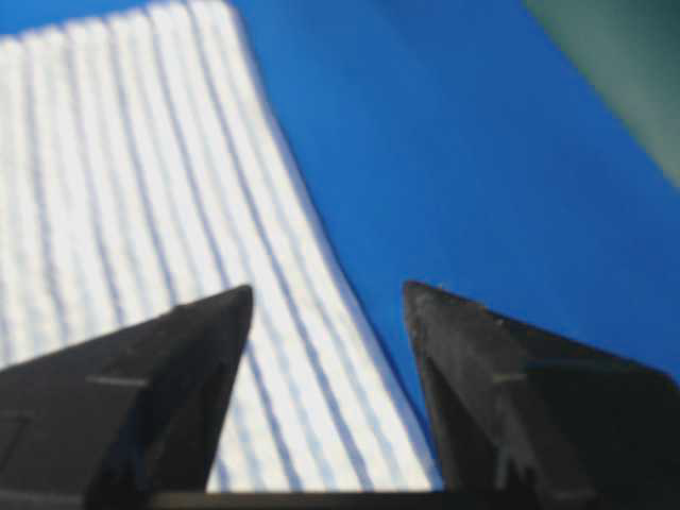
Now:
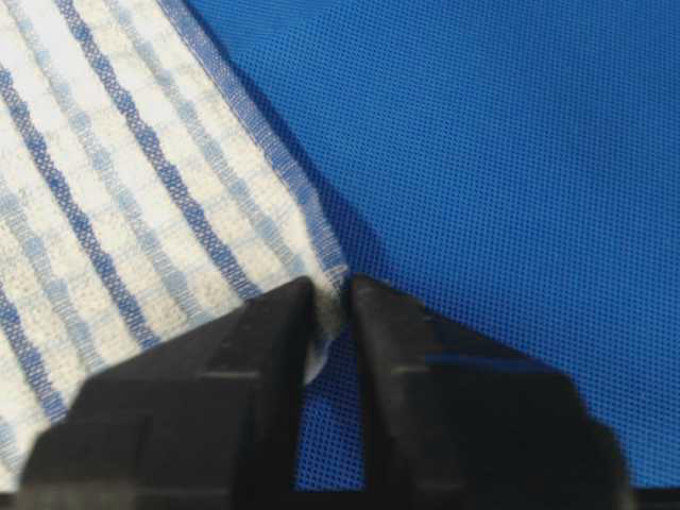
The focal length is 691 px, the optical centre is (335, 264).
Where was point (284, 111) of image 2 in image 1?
[393, 351]
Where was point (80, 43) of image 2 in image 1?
[285, 296]
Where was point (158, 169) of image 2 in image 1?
[319, 375]
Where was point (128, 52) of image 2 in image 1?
[310, 305]
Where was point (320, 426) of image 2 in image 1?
out of view
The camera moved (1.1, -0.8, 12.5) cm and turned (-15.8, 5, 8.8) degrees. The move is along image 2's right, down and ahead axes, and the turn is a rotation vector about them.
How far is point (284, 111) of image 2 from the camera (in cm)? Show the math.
Same point in image 1: (393, 351)
Lens distortion: small
With the camera's turn undone = (393, 351) rotated by (15.8, -5, -8.8) degrees = (330, 155)
Shift in x = 330 − 284 = 46 px
Pixels from centre = 330 − 335 = -5 px
Depth = (focal length × move right − pixels from centre × move ahead) ÷ shift = (691 × 1.1 − (-5) × 12.5) ÷ 46 = (760.1 − (-62.5)) ÷ 46 = 822.6 ÷ 46 = 17.9 cm
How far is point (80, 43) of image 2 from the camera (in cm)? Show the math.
Same point in image 1: (285, 296)
Lens distortion: small
With the camera's turn undone = (285, 296) rotated by (15.8, -5, -8.8) degrees = (212, 115)
Shift in x = 212 − 80 = 132 px
Pixels from centre = 212 − 335 = -123 px
Depth = (focal length × move right − pixels from centre × move ahead) ÷ shift = (691 × 1.1 − (-123) × 12.5) ÷ 132 = (760.1 − (-1537.5)) ÷ 132 = 2297.6 ÷ 132 = 17.4 cm
